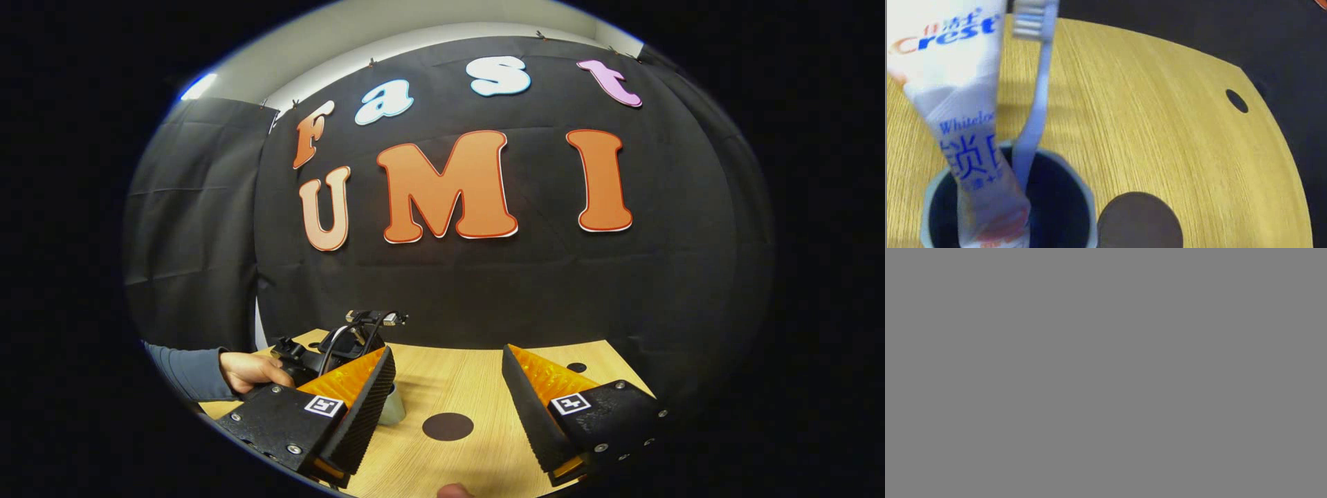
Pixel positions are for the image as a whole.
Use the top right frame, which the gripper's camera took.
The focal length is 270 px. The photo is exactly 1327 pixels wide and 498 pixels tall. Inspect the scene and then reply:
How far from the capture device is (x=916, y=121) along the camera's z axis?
0.704 feet

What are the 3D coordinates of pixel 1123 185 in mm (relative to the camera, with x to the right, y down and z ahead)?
(18, 68, 262)

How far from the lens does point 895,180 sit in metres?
0.170

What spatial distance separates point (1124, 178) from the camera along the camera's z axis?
0.268m

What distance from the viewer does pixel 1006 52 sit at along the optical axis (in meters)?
0.323

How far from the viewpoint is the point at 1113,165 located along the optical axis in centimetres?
27.3

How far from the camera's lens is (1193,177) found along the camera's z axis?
0.309 metres

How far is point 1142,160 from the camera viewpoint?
29.4cm

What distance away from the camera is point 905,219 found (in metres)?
0.154

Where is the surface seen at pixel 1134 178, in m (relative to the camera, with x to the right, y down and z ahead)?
(0.030, 0.062, 0.273)

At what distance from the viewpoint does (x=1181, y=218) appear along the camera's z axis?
0.875 ft

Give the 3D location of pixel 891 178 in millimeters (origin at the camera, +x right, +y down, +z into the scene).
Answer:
(-185, 48, 169)
